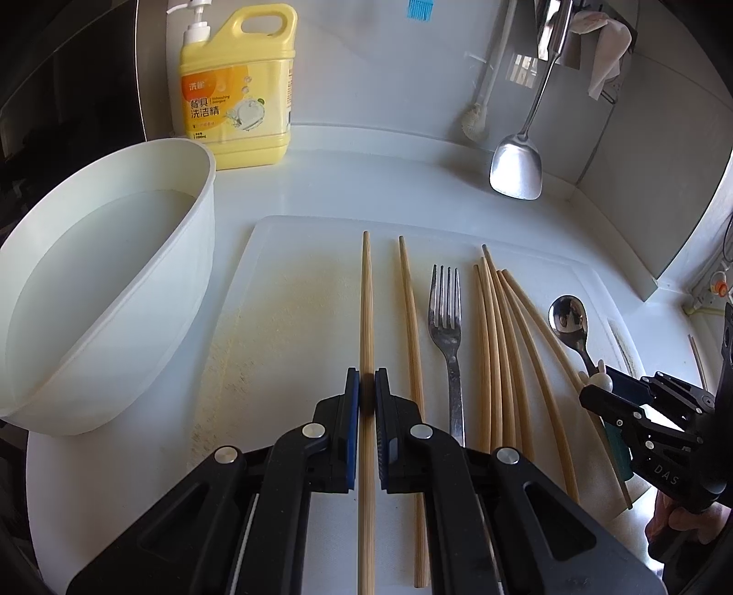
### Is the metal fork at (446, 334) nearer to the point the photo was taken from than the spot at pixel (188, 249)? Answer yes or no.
No

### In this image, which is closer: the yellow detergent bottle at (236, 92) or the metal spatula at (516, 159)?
The yellow detergent bottle

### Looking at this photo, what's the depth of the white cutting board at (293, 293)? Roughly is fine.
Roughly 18 cm

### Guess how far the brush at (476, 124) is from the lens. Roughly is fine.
Roughly 33 cm

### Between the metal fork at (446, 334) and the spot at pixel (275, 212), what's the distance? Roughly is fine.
Roughly 19 cm

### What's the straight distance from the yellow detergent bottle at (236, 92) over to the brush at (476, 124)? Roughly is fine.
Roughly 33 cm

